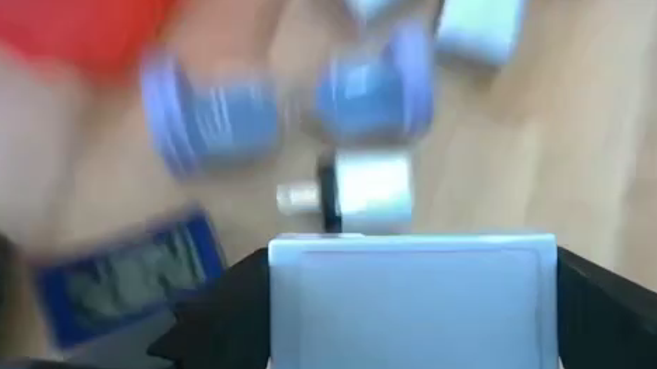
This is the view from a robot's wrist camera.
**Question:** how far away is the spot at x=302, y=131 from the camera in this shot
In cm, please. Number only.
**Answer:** 19.9

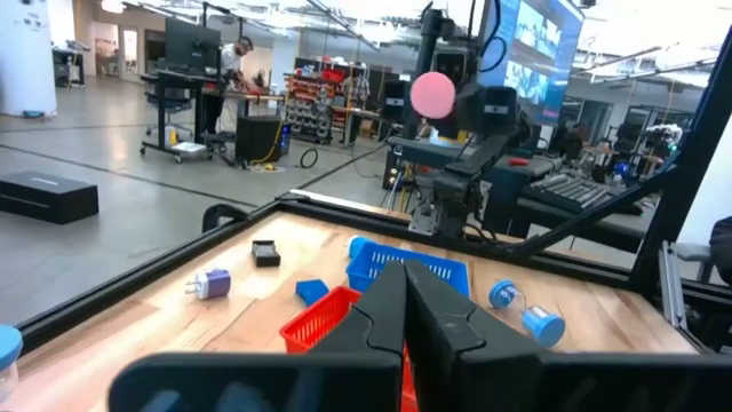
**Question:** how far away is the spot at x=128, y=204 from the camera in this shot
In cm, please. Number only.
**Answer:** 282.4

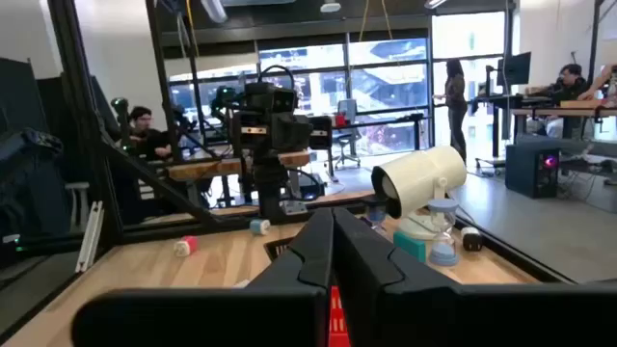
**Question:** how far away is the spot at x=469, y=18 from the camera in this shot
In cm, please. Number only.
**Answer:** 404.3

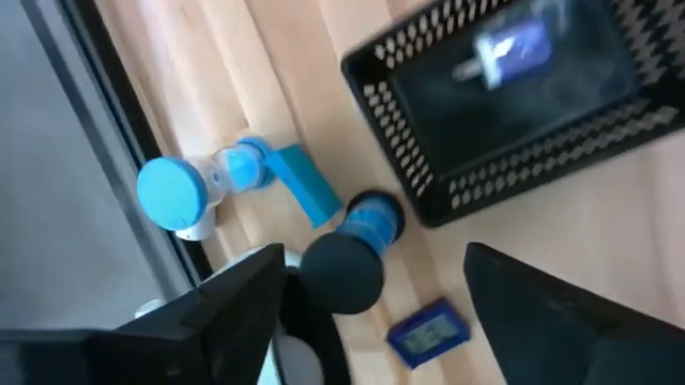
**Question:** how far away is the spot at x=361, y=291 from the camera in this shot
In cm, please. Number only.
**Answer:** 17.7

